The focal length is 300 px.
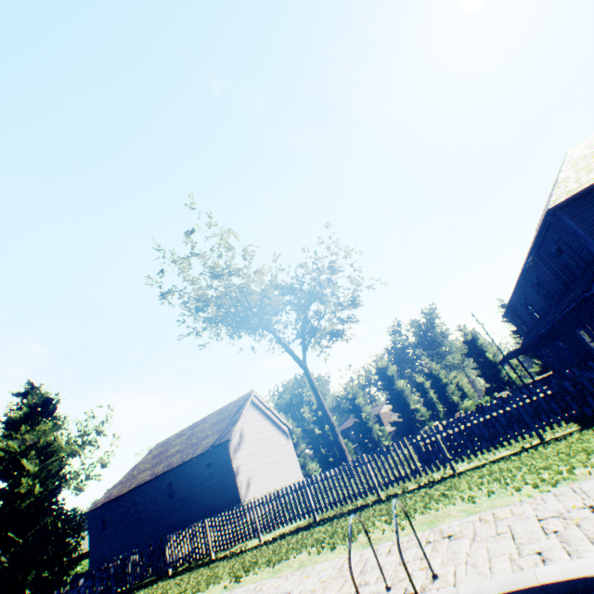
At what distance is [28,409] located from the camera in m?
17.7

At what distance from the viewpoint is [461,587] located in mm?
3346

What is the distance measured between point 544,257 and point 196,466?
3004cm

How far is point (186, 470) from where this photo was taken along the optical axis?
88.4 ft

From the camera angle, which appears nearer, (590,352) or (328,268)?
(590,352)

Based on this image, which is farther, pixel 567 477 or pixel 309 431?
pixel 309 431

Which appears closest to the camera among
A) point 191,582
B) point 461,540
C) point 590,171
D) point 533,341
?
point 461,540

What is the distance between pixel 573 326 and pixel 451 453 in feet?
46.6

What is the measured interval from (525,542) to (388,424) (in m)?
69.1

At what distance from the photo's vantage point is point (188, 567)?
12.7 metres

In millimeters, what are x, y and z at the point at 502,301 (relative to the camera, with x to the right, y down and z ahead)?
(24616, 500, 35562)

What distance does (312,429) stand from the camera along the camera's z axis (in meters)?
63.4

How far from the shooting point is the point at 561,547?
3.36 meters

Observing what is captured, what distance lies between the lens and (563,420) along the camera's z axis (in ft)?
27.9

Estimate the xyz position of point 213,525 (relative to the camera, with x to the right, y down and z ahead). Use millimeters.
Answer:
(-3646, 9930, 12891)

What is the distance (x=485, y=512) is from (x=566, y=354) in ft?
73.8

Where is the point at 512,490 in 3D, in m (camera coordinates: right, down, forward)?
(4.24, 3.80, 5.84)

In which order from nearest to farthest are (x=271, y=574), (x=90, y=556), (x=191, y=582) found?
(x=271, y=574) → (x=191, y=582) → (x=90, y=556)

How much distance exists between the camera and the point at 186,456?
27.7 metres

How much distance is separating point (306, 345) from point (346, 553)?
1874 cm

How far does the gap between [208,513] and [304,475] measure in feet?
62.2

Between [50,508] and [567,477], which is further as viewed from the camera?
[50,508]

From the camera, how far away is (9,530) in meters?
15.2
